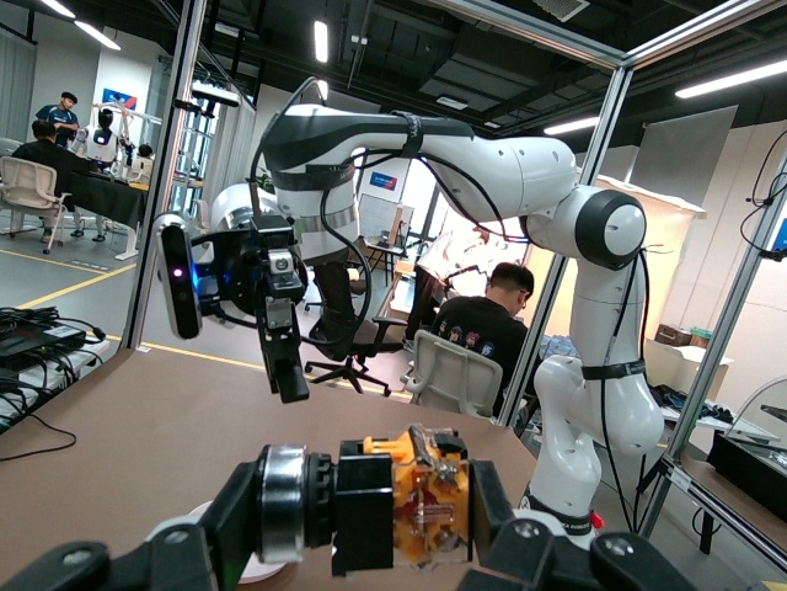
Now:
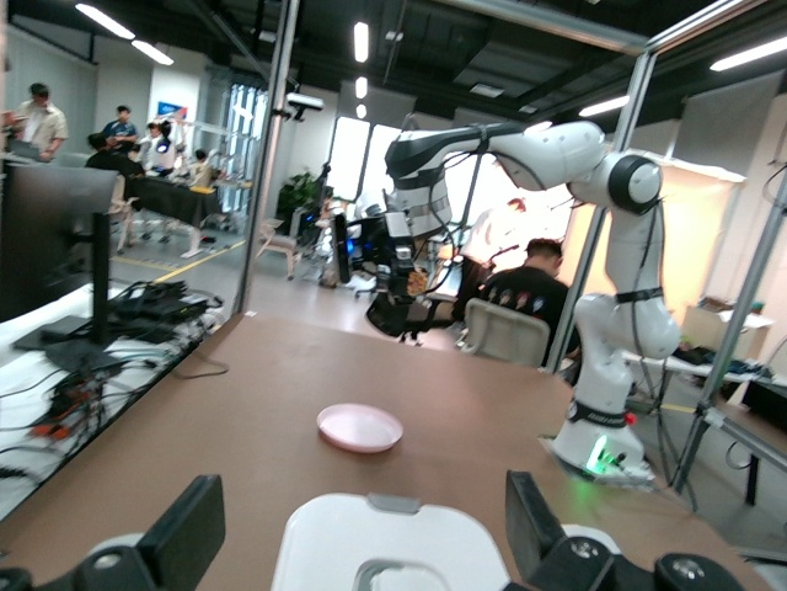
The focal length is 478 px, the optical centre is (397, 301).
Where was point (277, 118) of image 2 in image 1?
[181, 111]
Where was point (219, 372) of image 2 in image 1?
[60, 446]
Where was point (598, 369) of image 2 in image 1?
[559, 458]
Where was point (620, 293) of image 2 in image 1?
[587, 366]
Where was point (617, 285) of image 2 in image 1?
[584, 355]
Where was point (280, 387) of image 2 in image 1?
[146, 466]
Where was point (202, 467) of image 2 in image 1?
out of view
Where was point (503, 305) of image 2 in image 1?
[453, 342]
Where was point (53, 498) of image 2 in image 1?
out of view
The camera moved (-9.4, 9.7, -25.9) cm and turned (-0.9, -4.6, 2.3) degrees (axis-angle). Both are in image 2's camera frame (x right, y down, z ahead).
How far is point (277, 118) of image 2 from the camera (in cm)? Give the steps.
Match in image 1: (181, 111)
Lens distortion: small
With the camera's turn undone = (181, 111) rotated by (0.9, 4.6, -2.3) degrees = (217, 116)
Disparity in x = 217 − 277 = -60 px
Pixels from centre = 217 − 397 = -180 px
Depth = (focal length × move right − pixels from centre × move ahead) / disparity = (478 × (-9.4) − (-180) × (-25.9)) / (-60) = (-4493.2 − 4662) / (-60) = -9155.2 / (-60) = 152.6 cm
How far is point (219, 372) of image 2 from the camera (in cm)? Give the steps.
Match in image 1: (60, 446)
Lens distortion: small
With the camera's turn undone = (60, 446) rotated by (0.9, 4.6, -2.3) degrees = (121, 443)
Disparity in x = 121 − 219 = -98 px
Pixels from centre = 121 − 397 = -276 px
Depth = (focal length × move right − pixels from centre × move ahead) / disparity = (478 × (-9.4) − (-276) × (-25.9)) / (-98) = (-4493.2 − 7148.4) / (-98) = -11641.6 / (-98) = 118.8 cm
